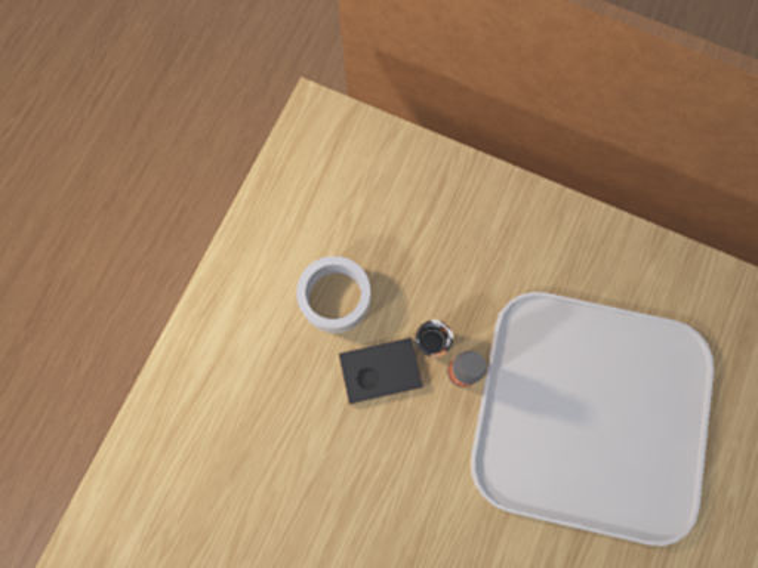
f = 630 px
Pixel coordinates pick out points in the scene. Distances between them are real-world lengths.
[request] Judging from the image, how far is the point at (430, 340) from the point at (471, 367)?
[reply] 119 mm
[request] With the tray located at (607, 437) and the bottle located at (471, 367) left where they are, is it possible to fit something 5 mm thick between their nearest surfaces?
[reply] yes
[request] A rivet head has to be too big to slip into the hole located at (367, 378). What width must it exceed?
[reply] 31 mm
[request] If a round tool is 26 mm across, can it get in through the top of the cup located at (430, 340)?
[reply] yes
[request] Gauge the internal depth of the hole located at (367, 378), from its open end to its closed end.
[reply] 9 mm
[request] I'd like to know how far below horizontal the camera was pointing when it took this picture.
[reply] 77°
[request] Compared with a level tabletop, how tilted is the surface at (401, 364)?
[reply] 0°
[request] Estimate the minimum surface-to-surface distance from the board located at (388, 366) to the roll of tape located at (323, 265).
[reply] 29 mm
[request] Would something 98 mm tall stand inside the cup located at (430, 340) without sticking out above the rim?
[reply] no
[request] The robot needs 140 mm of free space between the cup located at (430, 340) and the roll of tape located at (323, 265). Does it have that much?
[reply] no
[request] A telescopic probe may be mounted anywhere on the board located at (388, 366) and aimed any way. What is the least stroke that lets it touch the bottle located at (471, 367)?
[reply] 38 mm
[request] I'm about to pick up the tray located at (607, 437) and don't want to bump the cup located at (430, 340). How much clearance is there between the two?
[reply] 62 mm
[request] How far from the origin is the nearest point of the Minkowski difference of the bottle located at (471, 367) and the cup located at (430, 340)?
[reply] 12 mm
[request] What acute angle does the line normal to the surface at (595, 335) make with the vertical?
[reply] 0°
